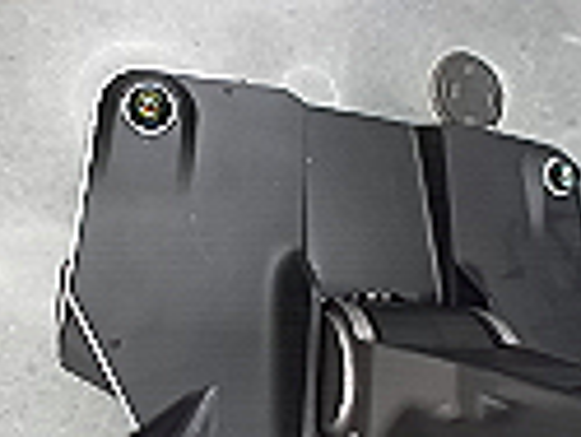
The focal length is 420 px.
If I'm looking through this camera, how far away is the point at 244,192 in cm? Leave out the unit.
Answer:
44.4
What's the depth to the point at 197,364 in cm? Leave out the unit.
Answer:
39.0
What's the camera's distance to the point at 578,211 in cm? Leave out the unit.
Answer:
60.2
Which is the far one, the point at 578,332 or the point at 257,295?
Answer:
point at 578,332
